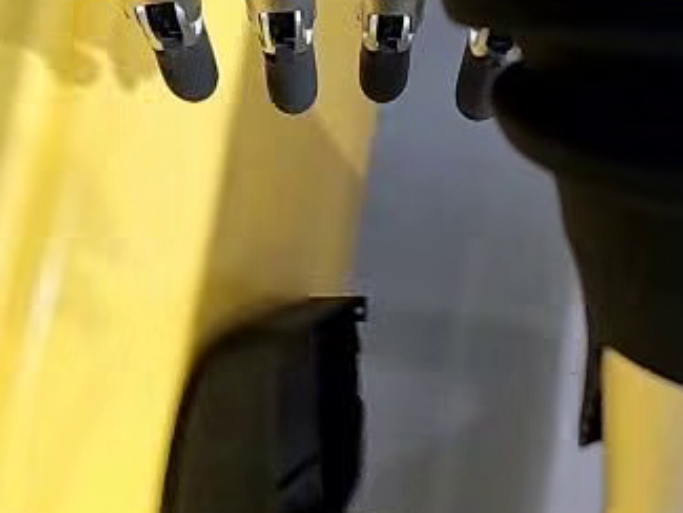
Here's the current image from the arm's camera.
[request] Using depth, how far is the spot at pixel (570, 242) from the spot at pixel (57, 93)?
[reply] 117 mm
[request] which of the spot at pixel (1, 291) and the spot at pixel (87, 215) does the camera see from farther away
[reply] The spot at pixel (87, 215)
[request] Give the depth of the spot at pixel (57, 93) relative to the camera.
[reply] 141 mm
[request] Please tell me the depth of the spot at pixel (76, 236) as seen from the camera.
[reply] 159 mm
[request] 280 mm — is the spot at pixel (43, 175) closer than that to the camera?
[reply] Yes
